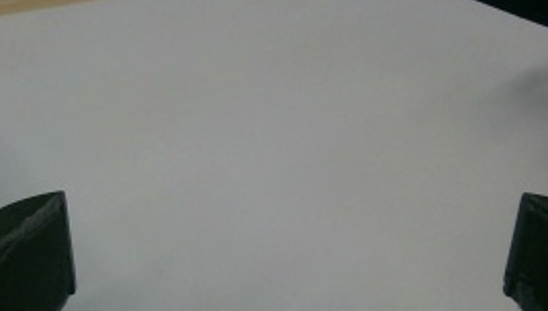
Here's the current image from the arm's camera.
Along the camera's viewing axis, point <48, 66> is 34.1 cm out.
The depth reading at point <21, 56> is 34.5 cm.
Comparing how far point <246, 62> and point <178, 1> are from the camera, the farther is point <178, 1>.
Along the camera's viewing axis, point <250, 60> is 39.8 cm out.
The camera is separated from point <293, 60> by 41.0 cm.
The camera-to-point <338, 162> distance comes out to 30.4 cm.
